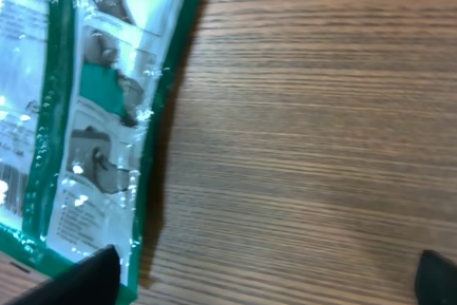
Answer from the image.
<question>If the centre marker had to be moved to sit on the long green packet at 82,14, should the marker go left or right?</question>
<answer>left</answer>
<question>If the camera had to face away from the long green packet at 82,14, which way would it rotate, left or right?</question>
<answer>right</answer>
